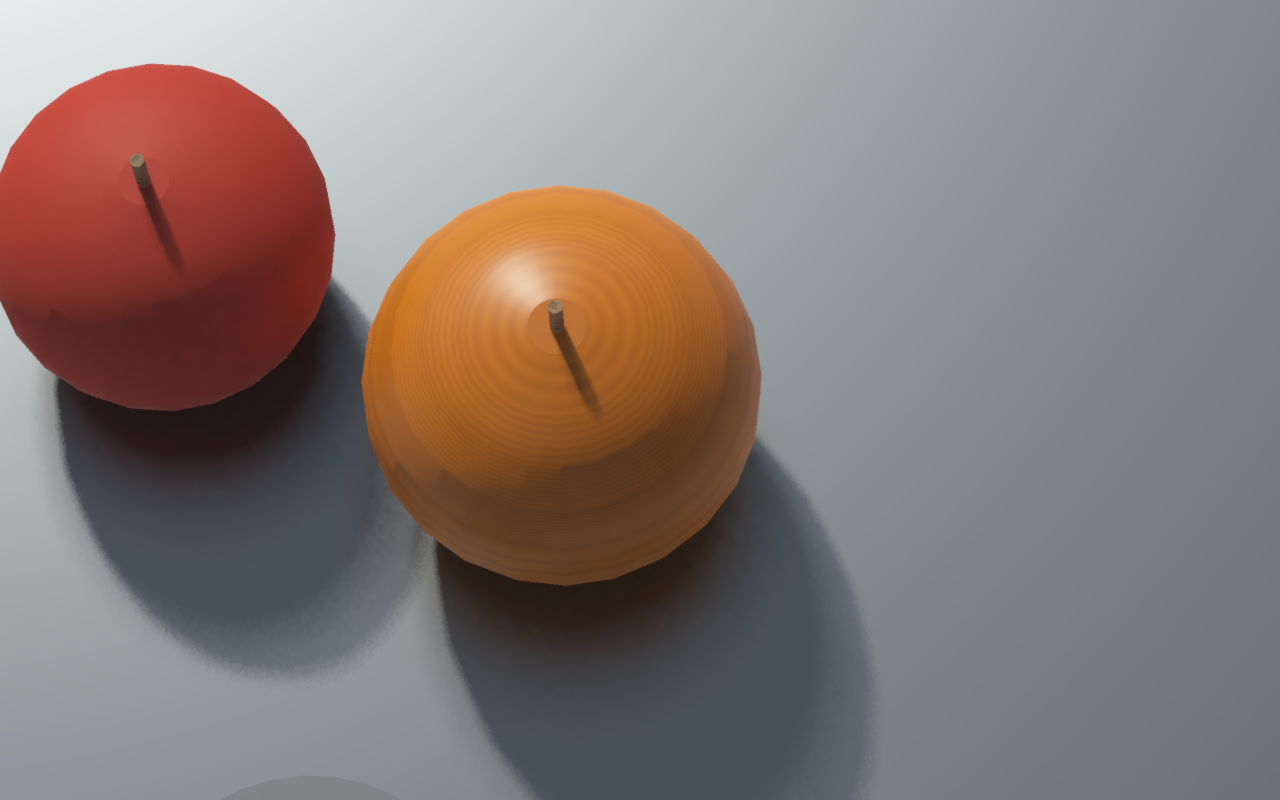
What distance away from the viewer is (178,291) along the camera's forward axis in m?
0.828

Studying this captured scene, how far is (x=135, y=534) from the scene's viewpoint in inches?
34.20

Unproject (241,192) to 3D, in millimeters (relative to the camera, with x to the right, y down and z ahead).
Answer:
(-70, -36, 832)

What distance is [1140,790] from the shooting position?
85.2 cm

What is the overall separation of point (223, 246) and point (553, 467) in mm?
72

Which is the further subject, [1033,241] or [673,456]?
[1033,241]

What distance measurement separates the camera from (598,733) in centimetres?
85.6

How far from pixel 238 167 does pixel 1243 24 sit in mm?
198

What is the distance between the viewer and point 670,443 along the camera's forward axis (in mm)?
815

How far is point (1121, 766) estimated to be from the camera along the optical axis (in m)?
0.853

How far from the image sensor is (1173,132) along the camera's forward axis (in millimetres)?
891

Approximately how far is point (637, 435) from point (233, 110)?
0.314 ft

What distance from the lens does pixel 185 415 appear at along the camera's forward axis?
876mm

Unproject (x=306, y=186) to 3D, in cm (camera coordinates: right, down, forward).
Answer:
(-5.9, -3.8, 84.4)

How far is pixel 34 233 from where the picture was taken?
0.833 metres

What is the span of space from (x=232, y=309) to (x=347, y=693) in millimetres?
76

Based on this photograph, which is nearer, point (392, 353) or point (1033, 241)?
point (392, 353)

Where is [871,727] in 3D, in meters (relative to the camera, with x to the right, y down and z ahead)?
(0.042, 0.059, 0.856)

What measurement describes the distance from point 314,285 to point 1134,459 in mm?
154

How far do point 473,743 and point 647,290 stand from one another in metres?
0.095
